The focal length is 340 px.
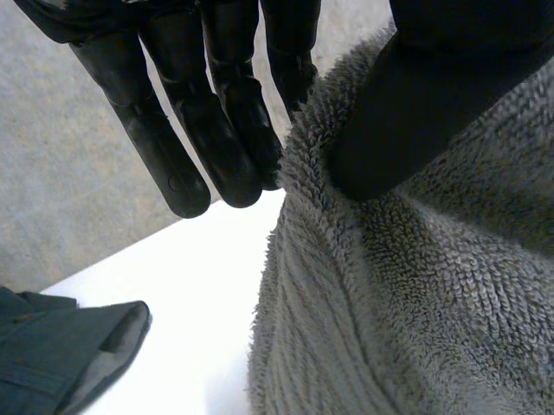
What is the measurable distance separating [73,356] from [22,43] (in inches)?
18.78

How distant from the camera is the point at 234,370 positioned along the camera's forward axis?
0.851 feet

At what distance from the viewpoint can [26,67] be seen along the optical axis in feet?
1.677

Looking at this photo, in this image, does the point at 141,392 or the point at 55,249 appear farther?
the point at 55,249

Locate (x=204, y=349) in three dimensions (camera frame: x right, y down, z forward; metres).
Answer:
(-0.063, 0.121, 0.293)

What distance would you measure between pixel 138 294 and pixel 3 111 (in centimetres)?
36.4

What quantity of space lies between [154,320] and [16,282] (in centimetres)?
38.9

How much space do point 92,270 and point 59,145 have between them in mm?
218

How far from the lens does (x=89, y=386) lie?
0.923 ft

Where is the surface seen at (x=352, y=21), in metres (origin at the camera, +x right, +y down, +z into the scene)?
(0.147, -0.373, 0.664)

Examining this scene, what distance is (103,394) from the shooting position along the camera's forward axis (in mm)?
287

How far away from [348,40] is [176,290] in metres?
0.572

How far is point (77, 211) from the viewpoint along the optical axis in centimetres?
58.9

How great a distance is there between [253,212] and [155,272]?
0.171m

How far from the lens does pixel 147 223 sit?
0.635 meters

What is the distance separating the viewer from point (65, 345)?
299 millimetres

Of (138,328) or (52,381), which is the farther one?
(138,328)

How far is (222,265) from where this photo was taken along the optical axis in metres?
0.419

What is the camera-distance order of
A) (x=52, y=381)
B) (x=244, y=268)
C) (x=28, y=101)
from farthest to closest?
1. (x=28, y=101)
2. (x=244, y=268)
3. (x=52, y=381)

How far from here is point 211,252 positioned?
0.468 m

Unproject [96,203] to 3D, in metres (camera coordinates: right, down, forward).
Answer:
(-0.320, -0.012, 0.596)

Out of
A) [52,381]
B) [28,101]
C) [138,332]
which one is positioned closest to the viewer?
[52,381]
